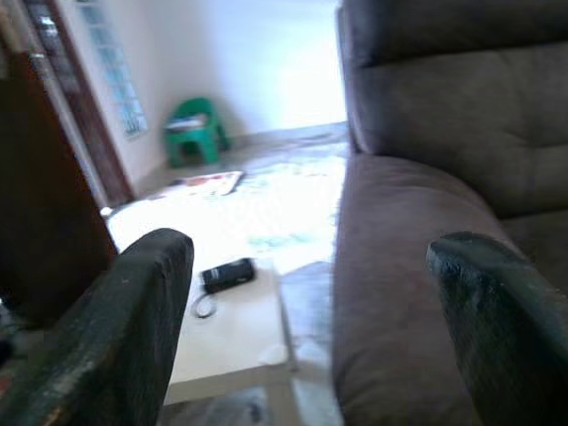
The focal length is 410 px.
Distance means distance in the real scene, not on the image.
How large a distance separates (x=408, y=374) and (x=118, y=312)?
0.321 meters

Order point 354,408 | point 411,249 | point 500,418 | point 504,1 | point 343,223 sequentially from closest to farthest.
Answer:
point 500,418, point 354,408, point 411,249, point 343,223, point 504,1

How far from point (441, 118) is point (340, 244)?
378 mm

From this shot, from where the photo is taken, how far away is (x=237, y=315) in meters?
0.777

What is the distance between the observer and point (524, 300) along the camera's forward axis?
0.212ft

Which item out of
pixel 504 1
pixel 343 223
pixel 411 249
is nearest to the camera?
pixel 411 249

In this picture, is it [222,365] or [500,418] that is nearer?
[500,418]

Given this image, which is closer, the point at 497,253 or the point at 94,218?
the point at 497,253

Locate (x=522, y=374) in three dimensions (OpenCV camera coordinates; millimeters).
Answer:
(39, 26, 64)

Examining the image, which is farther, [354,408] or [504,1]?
[504,1]

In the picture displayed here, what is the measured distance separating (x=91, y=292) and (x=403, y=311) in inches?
14.02

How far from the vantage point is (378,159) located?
809 mm

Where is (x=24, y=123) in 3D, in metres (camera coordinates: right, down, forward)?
(-0.503, -0.174, 0.778)

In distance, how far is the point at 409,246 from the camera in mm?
479

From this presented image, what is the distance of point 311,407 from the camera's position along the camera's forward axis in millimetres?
951

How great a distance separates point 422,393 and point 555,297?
0.966 feet

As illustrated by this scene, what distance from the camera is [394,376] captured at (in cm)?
33.4

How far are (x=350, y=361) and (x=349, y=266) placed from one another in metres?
0.141

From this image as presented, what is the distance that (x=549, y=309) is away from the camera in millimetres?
62

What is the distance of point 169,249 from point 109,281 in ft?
0.055

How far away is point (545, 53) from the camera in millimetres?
758

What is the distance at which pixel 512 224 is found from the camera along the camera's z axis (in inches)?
30.29

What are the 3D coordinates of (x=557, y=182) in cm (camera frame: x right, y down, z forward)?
(52.1, -5.8, 76.1)
